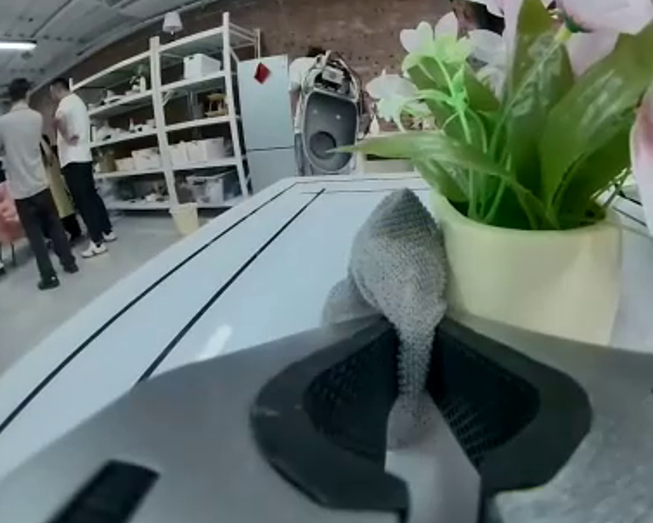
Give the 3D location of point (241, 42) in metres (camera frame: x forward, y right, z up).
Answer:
(2.342, -1.128, 2.306)

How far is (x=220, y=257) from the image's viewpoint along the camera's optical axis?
28.1 centimetres

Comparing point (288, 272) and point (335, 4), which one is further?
point (335, 4)

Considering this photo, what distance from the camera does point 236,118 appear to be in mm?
2438

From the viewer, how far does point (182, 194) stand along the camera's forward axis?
302.6 centimetres

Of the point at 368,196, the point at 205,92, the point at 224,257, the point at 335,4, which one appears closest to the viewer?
the point at 224,257

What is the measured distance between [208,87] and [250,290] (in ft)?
11.247

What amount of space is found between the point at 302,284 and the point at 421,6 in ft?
10.565

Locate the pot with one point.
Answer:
[536,276]

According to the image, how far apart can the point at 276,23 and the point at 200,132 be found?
1.589 metres

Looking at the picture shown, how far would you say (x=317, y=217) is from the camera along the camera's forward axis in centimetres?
35.0

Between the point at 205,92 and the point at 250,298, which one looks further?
the point at 205,92

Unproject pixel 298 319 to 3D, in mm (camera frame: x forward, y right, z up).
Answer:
(189, -19, -39)

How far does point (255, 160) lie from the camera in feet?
8.473

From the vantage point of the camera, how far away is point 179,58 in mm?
2525

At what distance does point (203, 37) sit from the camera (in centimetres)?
205.7

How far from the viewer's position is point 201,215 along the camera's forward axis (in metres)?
2.964

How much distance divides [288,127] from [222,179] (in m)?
0.893
